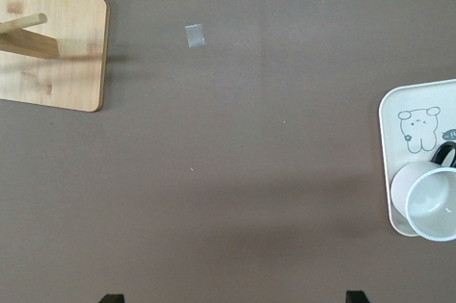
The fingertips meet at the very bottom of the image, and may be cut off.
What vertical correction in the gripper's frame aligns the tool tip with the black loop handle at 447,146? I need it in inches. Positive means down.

-2.0

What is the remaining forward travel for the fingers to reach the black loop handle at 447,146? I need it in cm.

35.0

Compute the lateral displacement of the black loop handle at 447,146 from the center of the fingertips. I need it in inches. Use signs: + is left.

-10.4

